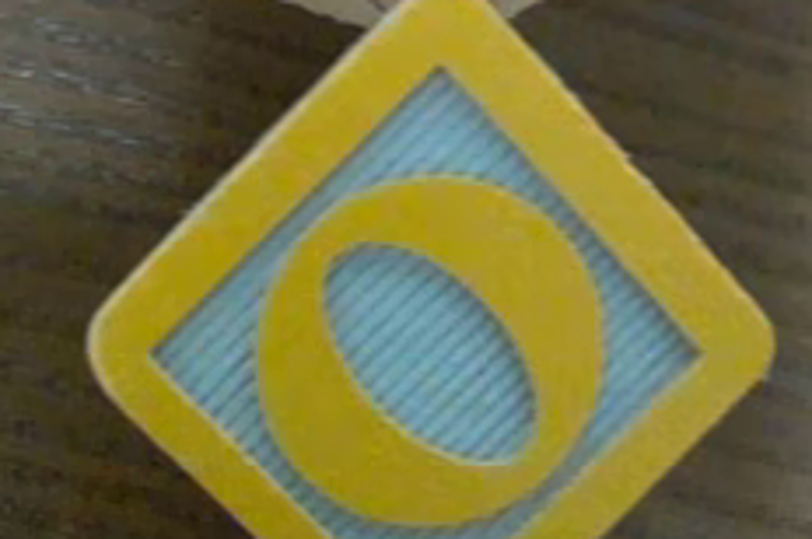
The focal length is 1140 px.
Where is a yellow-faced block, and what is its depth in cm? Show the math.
Pixel: (435, 337)
Edges: (247, 524), (618, 153)
Apparent size = √((618 - 247)² + (524 - 153)²) = 525 px
Actual size ≈ 2.9 cm
Distance from the camera = focal length · actual size / apparent size = 1140 · 2.9 / 525 = 6.3 cm
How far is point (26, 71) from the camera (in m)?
0.088
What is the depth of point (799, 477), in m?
0.099
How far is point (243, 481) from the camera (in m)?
0.064
